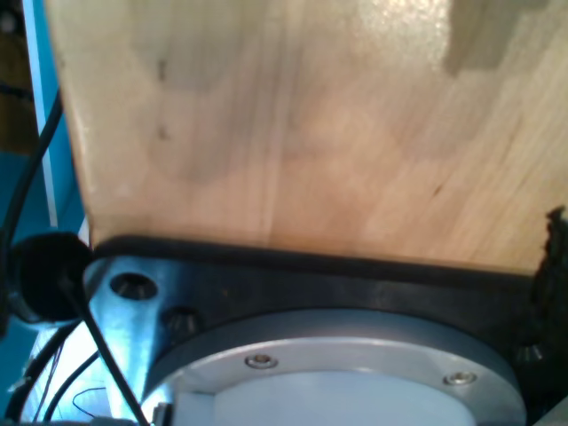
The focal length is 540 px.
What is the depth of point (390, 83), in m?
0.101
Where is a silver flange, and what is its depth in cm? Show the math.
Pixel: (345, 365)
Edge pixels: (157, 367), (509, 367)
Apparent size = 509 - 157 = 352 px
True size ≈ 9.8 cm
Distance from the camera = focal length * true size / apparent size = 540 * 9.8 / 352 = 15.0 cm
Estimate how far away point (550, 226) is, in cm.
12.6
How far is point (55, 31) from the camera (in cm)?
9.5
